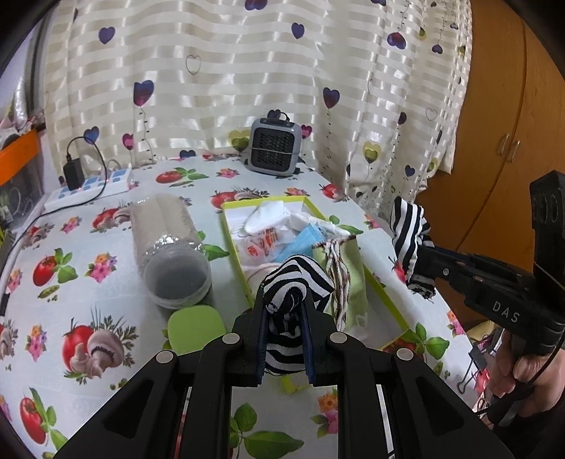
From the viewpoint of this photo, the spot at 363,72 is 16.3 in away.
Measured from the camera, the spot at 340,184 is 25.8 in away.
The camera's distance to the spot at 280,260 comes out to 9.9 in.
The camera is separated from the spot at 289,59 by 16.9 in.
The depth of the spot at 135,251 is 8.6 in.
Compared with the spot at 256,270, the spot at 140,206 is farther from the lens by 1.4 in.
